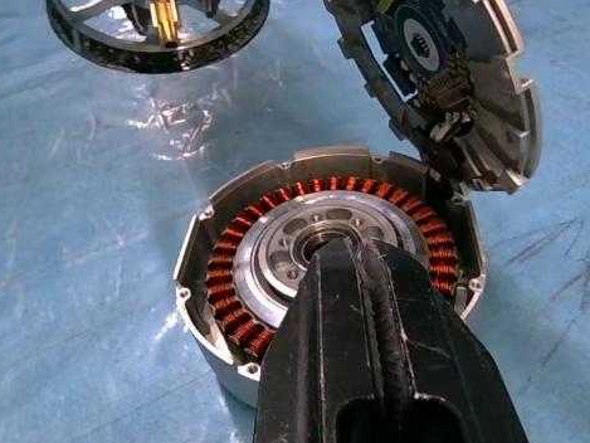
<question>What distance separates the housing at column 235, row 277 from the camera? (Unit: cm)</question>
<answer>15.3 centimeters</answer>
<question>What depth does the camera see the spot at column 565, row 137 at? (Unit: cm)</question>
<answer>21.6 centimeters</answer>
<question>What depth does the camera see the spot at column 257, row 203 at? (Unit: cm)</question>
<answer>17.5 centimeters</answer>
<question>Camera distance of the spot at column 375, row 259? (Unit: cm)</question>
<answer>8.5 centimeters</answer>
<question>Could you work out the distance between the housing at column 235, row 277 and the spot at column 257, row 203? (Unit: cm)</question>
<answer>3.3 centimeters</answer>
